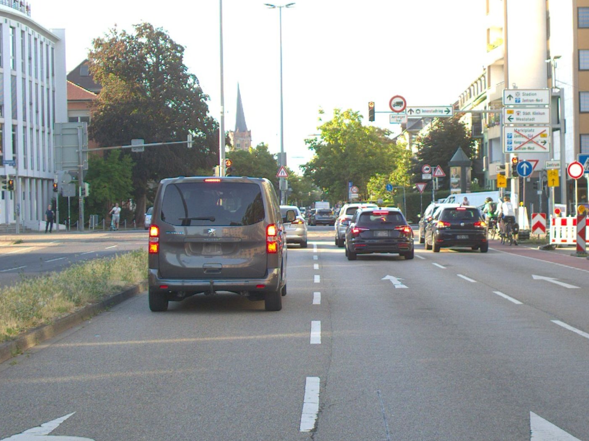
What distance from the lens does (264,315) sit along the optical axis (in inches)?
776

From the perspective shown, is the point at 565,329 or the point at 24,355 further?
the point at 565,329

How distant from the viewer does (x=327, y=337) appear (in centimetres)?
1655

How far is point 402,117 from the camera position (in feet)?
192

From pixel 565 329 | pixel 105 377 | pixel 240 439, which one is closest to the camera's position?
pixel 240 439

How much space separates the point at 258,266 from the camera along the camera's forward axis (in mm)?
19215

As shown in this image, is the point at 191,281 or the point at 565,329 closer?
the point at 565,329

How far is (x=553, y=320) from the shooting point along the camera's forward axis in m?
19.0

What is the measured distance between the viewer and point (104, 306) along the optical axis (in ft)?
64.9

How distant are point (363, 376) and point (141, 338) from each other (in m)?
4.28

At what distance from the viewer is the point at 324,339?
53.5ft

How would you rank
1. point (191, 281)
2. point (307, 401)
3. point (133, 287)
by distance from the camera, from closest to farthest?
point (307, 401), point (191, 281), point (133, 287)

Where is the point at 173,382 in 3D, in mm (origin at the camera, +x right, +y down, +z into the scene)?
(-1054, 1400, 12520)

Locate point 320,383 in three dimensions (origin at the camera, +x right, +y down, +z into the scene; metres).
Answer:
(0.23, 1.40, 12.41)

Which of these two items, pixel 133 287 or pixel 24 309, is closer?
pixel 24 309

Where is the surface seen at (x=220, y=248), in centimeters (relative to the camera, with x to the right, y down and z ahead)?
(-99, 37, 1922)

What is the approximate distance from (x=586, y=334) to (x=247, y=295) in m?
5.09

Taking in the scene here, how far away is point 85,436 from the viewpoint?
963 cm

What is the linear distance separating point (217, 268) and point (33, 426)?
9.30 m

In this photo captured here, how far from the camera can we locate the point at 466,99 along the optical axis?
58725mm

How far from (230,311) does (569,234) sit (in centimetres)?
2989

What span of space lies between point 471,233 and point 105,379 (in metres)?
32.6

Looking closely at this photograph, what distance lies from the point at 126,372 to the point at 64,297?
23.0 ft
